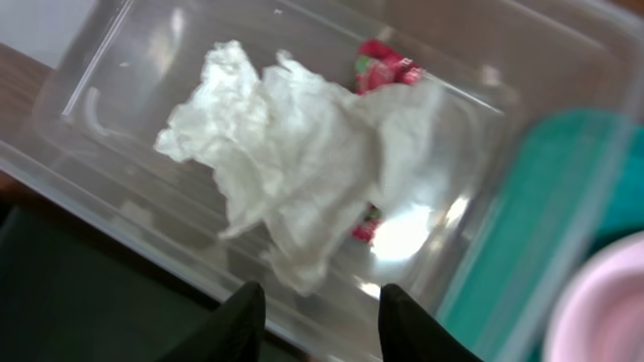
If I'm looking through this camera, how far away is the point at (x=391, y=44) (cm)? 23.5
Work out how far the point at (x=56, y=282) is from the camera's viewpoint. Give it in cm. 24.0
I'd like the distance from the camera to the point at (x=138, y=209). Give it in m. 0.240
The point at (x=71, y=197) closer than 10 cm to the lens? No
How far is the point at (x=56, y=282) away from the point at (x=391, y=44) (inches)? 11.9
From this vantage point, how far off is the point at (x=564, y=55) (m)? 0.232
